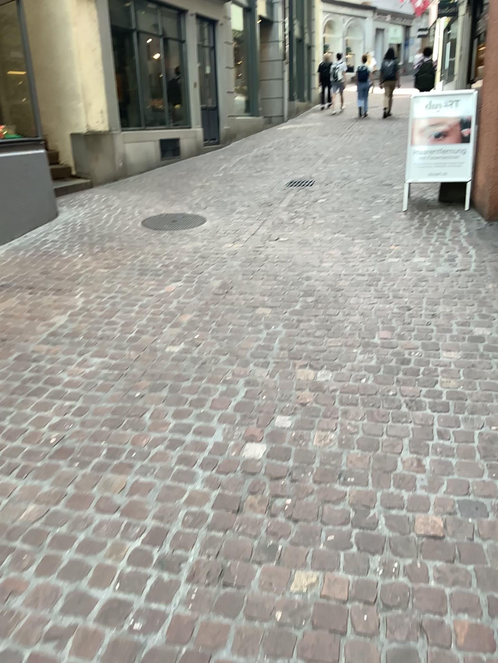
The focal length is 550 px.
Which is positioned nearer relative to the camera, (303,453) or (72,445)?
(303,453)

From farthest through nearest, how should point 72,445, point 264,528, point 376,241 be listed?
point 376,241
point 72,445
point 264,528

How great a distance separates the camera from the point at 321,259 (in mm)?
4621

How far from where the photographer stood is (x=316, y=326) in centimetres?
344

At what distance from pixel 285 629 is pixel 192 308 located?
2.50 meters

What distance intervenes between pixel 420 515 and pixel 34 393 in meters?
2.00

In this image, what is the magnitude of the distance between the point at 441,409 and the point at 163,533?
1361 millimetres

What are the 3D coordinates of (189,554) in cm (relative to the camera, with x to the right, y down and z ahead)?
(-20, 77, 186)

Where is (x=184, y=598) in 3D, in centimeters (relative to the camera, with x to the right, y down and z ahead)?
(-20, 84, 170)

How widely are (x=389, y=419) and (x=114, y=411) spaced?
131 centimetres

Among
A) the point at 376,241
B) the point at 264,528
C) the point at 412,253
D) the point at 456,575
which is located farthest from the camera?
the point at 376,241

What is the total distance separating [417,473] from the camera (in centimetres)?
215

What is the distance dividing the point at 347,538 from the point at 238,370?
1279 mm

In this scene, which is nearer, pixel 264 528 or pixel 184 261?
pixel 264 528

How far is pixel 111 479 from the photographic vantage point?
2248 mm

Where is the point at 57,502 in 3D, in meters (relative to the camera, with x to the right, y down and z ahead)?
(-0.74, 0.69, 2.14)

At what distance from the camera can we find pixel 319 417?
2.56 metres

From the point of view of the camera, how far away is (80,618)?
166 centimetres

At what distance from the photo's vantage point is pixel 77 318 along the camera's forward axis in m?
3.77

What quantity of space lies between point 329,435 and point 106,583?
3.59 feet

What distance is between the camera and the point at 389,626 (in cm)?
158

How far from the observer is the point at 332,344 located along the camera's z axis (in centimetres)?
320

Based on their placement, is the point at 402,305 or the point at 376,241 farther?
the point at 376,241
